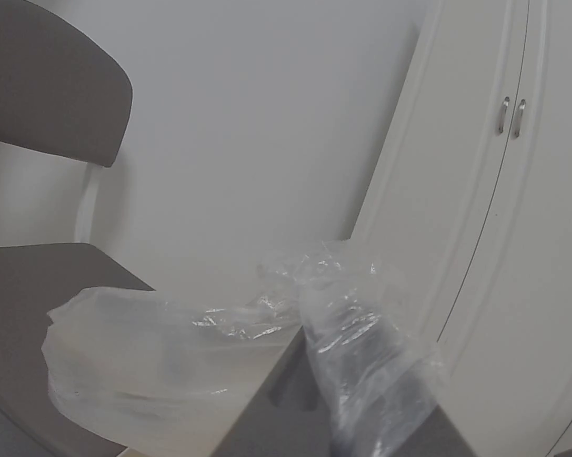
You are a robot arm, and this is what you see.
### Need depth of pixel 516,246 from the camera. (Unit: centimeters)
50.4cm

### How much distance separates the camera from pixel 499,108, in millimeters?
539mm

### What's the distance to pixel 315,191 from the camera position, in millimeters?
1033mm

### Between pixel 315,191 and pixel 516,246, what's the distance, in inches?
27.8in

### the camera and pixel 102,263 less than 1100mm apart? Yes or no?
yes

